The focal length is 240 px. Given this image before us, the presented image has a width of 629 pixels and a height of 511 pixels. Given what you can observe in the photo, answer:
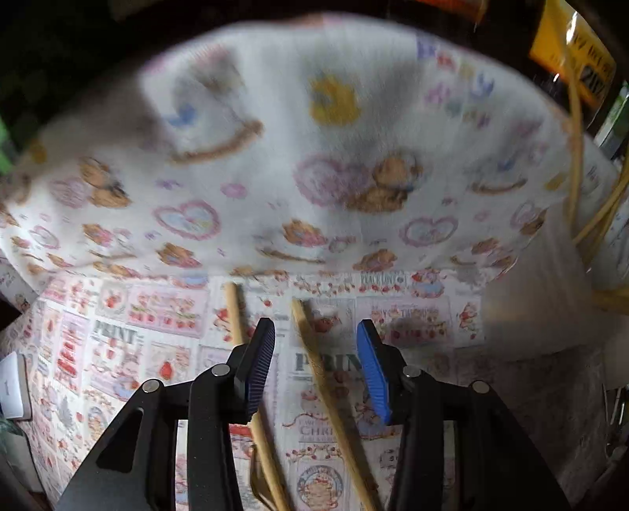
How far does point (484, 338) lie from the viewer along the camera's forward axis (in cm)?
14.5

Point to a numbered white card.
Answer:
(10, 387)

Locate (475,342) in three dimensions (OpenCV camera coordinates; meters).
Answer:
(0.121, 0.060, 0.144)

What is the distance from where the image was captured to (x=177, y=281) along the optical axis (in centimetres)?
16.0

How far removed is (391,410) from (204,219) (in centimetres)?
11.2

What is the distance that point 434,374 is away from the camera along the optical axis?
134 millimetres

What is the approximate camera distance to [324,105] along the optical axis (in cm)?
6.1

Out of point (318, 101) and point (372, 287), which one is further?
point (372, 287)

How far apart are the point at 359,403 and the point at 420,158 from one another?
134mm

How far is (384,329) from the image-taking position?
15.0 centimetres

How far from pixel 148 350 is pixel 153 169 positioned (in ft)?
0.42

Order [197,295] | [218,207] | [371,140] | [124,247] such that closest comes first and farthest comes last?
[371,140] → [218,207] → [124,247] → [197,295]

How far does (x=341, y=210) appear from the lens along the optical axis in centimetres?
10.7

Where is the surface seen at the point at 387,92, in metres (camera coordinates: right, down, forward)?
(0.022, -0.050, 0.056)

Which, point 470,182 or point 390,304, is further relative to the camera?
point 390,304

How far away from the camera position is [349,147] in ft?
0.25

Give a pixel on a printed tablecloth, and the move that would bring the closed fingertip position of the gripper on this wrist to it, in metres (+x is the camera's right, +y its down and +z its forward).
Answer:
(129, 353), offset (-0.136, 0.033, 0.001)

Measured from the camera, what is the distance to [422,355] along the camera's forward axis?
141mm

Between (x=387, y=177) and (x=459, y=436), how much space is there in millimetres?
100
